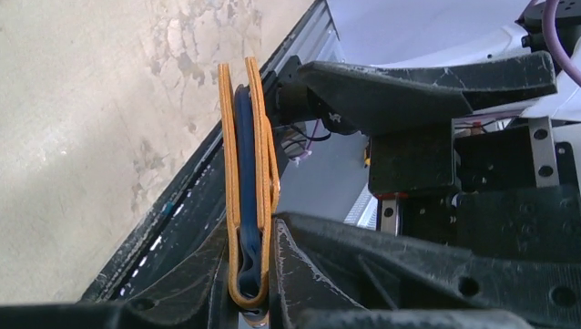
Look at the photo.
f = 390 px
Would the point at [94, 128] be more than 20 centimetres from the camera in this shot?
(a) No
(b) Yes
b
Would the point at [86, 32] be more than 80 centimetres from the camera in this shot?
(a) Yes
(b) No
b
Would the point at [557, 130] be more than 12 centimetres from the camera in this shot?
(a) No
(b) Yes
b
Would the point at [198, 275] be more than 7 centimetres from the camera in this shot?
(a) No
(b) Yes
b
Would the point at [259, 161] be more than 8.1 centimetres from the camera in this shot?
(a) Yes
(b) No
a
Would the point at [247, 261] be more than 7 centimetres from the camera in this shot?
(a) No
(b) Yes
b
